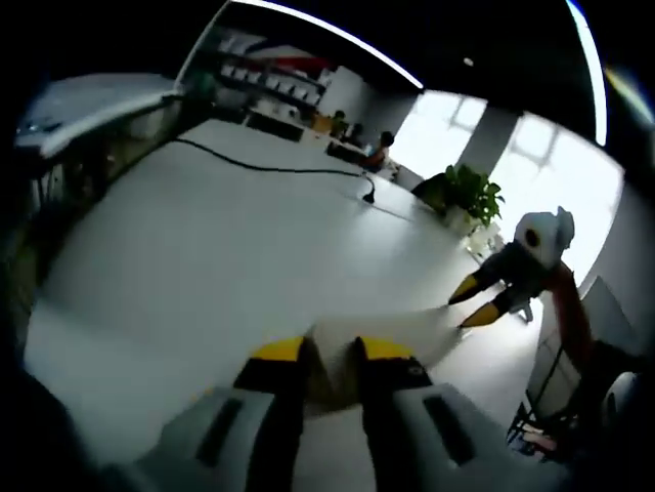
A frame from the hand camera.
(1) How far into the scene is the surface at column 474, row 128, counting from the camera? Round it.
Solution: 2.4 m
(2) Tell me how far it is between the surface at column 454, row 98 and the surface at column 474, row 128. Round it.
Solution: 0.9 m
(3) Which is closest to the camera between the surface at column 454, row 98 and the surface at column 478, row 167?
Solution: the surface at column 478, row 167
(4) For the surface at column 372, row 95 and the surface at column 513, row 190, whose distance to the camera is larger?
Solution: the surface at column 372, row 95
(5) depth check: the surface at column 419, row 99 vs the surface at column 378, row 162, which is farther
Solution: the surface at column 419, row 99
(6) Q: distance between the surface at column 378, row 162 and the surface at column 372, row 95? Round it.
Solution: 3.2 m
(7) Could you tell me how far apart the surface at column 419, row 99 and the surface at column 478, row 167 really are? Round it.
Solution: 2.2 m
